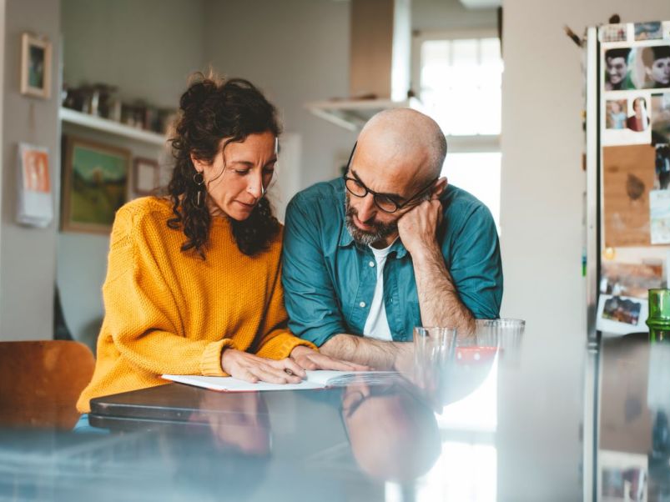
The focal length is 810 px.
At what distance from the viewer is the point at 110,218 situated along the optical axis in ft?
19.3

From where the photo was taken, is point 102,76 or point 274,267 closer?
point 274,267

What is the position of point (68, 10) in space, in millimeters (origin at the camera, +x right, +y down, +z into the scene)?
(-1799, -1622, 5468)

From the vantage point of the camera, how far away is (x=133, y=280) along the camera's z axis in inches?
62.7

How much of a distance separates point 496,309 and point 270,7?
5.83 m

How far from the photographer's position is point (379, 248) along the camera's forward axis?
2010mm

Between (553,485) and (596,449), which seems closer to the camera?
(553,485)

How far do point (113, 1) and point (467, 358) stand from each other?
5565mm

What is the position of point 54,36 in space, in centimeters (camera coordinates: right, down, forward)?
(-139, -107, 403)

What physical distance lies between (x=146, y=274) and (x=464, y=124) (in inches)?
218

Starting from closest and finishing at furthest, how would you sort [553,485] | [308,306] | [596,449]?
1. [553,485]
2. [596,449]
3. [308,306]

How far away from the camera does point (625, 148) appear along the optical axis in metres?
2.62

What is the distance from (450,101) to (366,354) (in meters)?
5.45

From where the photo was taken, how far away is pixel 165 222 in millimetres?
1739

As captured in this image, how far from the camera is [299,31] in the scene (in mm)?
7161

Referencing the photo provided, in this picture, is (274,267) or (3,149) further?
(3,149)

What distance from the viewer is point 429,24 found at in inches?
269

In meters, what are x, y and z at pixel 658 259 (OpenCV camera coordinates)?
(1.03, 0.03, 2.57)

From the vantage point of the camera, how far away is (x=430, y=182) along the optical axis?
1.99 meters

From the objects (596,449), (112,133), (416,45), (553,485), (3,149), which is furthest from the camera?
(416,45)

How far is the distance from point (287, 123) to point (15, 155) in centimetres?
352

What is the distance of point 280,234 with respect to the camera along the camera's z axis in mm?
2010

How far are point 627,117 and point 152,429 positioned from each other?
7.33 ft
